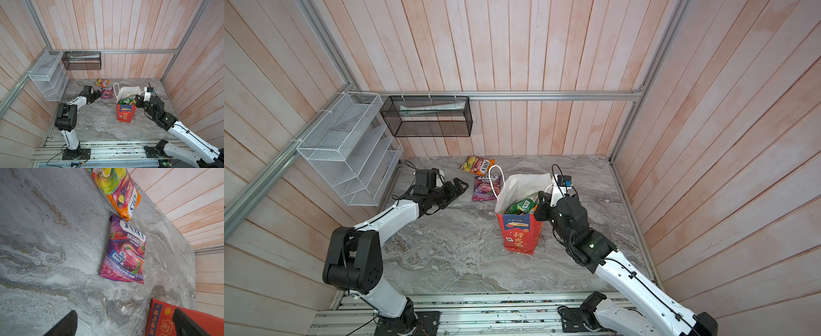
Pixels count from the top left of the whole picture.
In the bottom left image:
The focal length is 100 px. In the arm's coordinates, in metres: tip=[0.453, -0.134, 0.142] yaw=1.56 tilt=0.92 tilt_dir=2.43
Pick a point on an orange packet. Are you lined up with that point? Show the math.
Orange packet: at (118, 190)
Spot straight below the gripper: (80, 297)
Offset right in the image ≈ 0.048 m
Offset up in the image ≈ 0.211 m
Image right, in the arm's axes = (cos(yaw), sin(yaw)) = (cos(1.56), sin(1.56)) = (0.011, 1.000)
Image up, in the arm's axes = (-sin(yaw), cos(yaw)) = (-1.000, 0.011)
Move = offset right × image right + offset up × image up = 0.048 × (0.011, 1.000) + 0.211 × (-1.000, 0.011) = (-0.210, 0.050) m
New position = tip + move = (0.453, -0.134) + (-0.210, 0.050) = (0.243, -0.084) m
Length of the move = √((-0.210)² + 0.050²) = 0.216 m
Lined up (within 0.02 m)? 0.216 ≥ 0.02, so no
